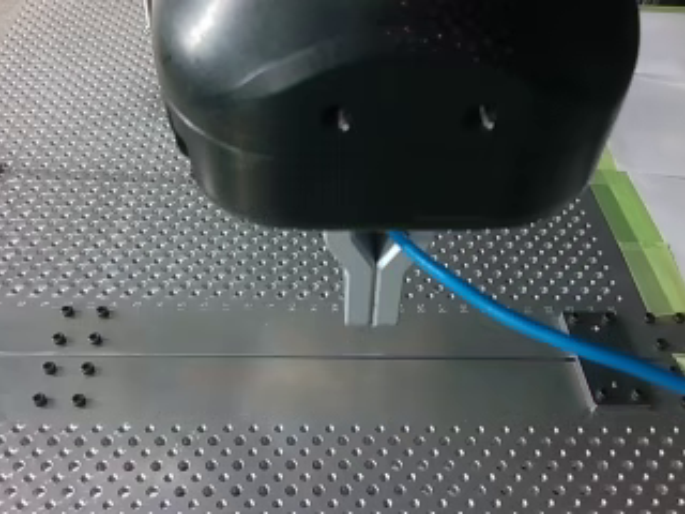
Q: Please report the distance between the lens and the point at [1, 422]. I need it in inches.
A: 19.3 in from the camera.
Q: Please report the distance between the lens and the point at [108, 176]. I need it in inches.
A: 27.6 in from the camera.
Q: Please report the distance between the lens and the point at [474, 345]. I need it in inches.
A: 22.7 in from the camera.
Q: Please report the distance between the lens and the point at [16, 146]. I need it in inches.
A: 28.6 in from the camera.
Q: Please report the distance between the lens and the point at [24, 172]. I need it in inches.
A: 27.4 in from the camera.
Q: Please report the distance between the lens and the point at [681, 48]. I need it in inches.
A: 40.0 in from the camera.
